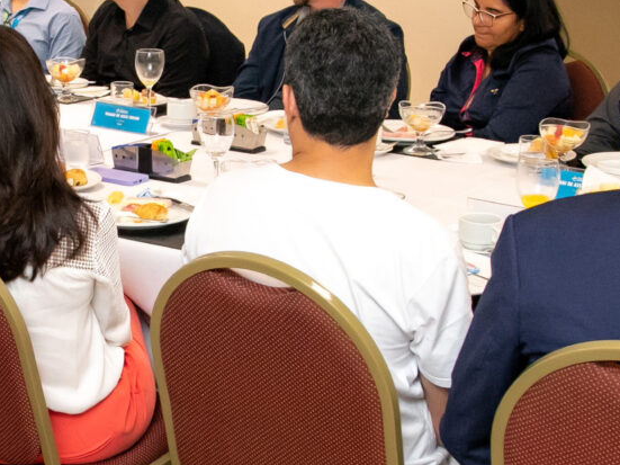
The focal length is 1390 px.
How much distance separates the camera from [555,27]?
12.9 ft

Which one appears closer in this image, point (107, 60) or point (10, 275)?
point (10, 275)

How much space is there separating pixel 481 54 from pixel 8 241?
2343mm

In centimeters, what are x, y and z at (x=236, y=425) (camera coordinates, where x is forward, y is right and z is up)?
(183, -10, -25)

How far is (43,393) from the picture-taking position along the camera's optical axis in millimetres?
1991

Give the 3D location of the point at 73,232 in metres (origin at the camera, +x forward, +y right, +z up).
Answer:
(2.05, -0.35, 0.00)

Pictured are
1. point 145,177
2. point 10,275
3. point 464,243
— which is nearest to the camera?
point 10,275

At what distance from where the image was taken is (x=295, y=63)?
80.5 inches

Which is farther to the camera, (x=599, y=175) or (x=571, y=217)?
(x=599, y=175)

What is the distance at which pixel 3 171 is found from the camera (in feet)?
6.89

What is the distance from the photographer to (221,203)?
1958 millimetres

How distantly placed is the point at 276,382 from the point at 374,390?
140mm

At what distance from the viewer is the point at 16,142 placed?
212cm

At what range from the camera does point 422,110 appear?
3.37 meters

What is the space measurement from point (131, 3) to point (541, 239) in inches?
132

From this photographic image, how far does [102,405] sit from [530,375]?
32.1 inches

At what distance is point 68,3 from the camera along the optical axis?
5226 millimetres

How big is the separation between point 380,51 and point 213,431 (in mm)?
596

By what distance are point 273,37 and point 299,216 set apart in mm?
2754

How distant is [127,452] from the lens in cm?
218

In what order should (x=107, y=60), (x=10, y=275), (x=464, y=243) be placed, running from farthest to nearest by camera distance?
(x=107, y=60) → (x=464, y=243) → (x=10, y=275)

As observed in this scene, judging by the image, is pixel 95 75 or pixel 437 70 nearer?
pixel 95 75

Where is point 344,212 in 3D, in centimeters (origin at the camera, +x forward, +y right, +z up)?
(183, 4, 3)
